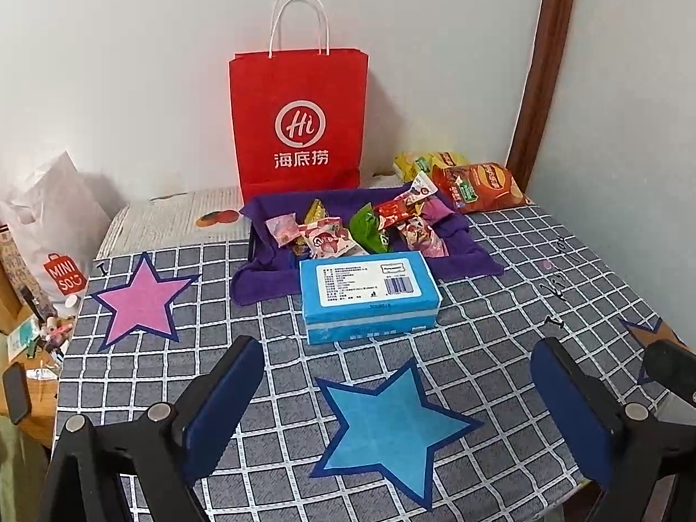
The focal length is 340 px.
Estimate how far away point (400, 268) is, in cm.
40.9
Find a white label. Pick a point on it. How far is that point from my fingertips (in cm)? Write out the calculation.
Where the fingertips would meet: at (397, 333), depth ≈ 13.1 cm
White label: at (346, 283), depth ≈ 38.0 cm
Forward = object depth - fingertip depth = 38.0 - 13.1 = 24.9 cm
Right of the fingertips ≈ -5.8 cm
Down from the fingertips ≈ 0.9 cm
Distance = sqrt(forward^2 + right^2 + down^2) = sqrt(24.9^2 + (-5.8)^2 + 0.9^2) = 25.6 cm
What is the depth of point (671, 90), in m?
0.443
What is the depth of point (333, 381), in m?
0.339
